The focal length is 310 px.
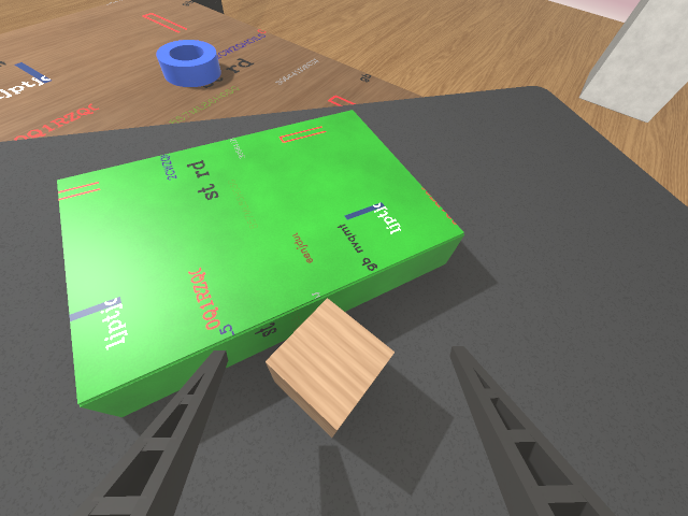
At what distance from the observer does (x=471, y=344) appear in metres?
0.182

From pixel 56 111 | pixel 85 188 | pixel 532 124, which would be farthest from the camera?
pixel 532 124

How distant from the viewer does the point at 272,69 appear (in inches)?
13.26

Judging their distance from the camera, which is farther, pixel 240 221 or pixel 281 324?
pixel 240 221

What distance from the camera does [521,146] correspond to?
29.5 cm

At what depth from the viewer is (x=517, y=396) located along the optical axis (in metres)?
0.168

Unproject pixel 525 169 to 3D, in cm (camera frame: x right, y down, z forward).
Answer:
(16.0, -7.9, 27.6)

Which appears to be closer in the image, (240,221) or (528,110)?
(240,221)

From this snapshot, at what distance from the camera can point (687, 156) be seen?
1845 mm

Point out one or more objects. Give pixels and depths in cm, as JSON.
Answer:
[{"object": "book", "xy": [233, 251], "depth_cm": 16.5}, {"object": "block", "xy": [328, 364], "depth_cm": 13.1}]

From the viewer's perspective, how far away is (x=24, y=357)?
0.522 ft

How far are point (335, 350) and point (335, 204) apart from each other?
91 millimetres

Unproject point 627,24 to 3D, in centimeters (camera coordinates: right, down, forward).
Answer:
(176.2, -145.4, 194.1)

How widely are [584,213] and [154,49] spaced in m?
0.451

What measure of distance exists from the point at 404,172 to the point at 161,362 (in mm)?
175

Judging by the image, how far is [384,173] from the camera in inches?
8.21

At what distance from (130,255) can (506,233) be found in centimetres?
24.2

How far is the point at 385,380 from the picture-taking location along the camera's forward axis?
16.7cm
